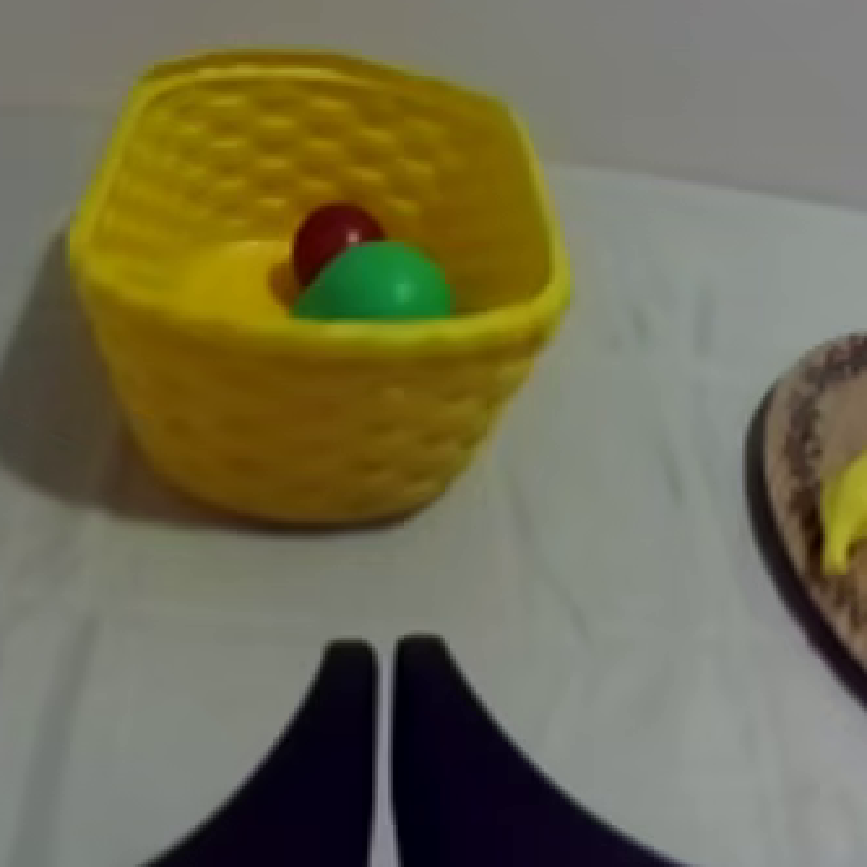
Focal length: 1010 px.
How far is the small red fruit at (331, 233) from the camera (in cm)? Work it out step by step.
Actual size ≈ 4.2 cm
Edge pixels: (293, 258), (366, 212)
Size in pixels = √((366 − 293)² + (258 − 212)²) = 86 px
Depth = focal length × actual size ÷ size in pixels = 1010 × 4.2 ÷ 86 = 49.3 cm
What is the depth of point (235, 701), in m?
0.338
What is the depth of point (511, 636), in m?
0.371
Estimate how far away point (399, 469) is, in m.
0.380
